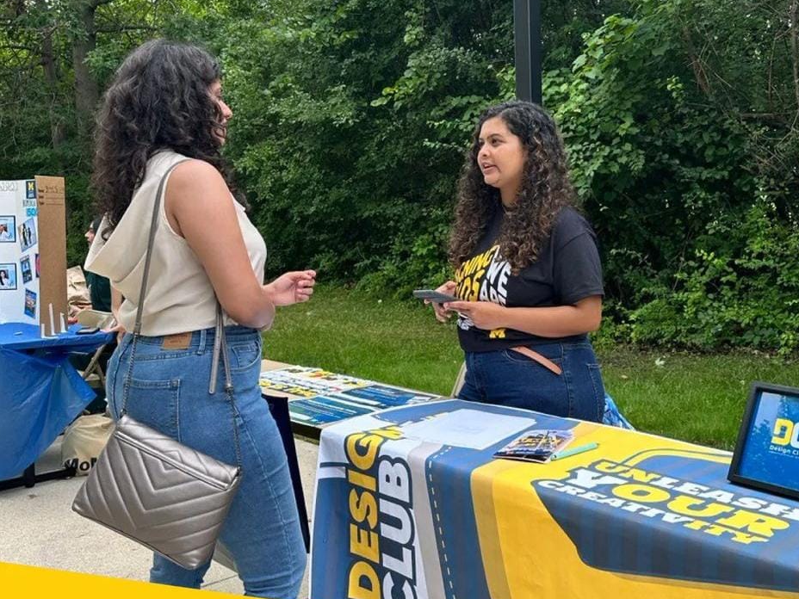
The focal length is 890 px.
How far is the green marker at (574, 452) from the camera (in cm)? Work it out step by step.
Opposite edges: (551, 457), (599, 444)
Physical size across the view ≈ 12.4 cm
Size in the image = √((599 − 551)² + (457 − 444)²) = 50 px
Depth = focal length × physical size ÷ size in the image = 890 × 12.4 ÷ 50 = 220.7 cm
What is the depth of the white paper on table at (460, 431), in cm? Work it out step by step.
Opposite edges: (401, 427), (534, 419)
Physical size across the view ≈ 36.4 cm
Size in the image = √((534 − 401)² + (427 − 419)²) = 133 px
Depth = focal length × physical size ÷ size in the image = 890 × 36.4 ÷ 133 = 243.6 cm
